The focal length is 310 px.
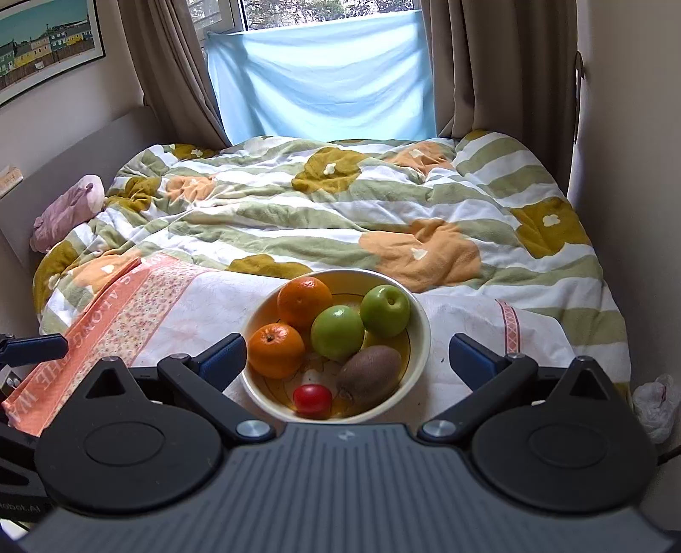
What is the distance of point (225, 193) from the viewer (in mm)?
1074

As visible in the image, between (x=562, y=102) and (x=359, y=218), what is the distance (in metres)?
0.98

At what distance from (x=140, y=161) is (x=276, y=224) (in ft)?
3.10

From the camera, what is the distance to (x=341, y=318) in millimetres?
303

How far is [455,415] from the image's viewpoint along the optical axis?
62mm

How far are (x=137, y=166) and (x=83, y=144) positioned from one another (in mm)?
334

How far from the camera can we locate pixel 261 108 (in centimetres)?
153.7

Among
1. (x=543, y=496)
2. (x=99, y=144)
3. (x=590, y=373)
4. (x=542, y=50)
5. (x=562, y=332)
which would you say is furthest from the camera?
(x=99, y=144)

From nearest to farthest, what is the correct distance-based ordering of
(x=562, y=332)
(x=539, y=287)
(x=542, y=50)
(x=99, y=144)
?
(x=562, y=332) < (x=539, y=287) < (x=542, y=50) < (x=99, y=144)

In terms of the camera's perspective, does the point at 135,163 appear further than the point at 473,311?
Yes

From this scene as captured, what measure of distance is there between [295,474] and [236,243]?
89.6cm

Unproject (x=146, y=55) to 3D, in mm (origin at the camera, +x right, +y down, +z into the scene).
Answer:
(-1093, -1136, 1216)

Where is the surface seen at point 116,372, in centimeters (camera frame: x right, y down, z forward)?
(-6.6, 3.2, 7.0)

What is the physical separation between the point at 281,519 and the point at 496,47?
126.4cm

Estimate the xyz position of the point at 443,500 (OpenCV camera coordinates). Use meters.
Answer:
(0.016, 0.038, 0.038)

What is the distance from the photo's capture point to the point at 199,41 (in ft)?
4.25

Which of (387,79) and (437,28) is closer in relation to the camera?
(437,28)

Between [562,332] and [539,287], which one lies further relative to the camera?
[539,287]

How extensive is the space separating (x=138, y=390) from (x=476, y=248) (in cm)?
70.7

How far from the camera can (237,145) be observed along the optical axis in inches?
58.18

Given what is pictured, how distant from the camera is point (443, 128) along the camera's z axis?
120.7cm

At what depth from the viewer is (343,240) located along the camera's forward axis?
0.77m

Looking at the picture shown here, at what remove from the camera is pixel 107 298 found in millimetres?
453
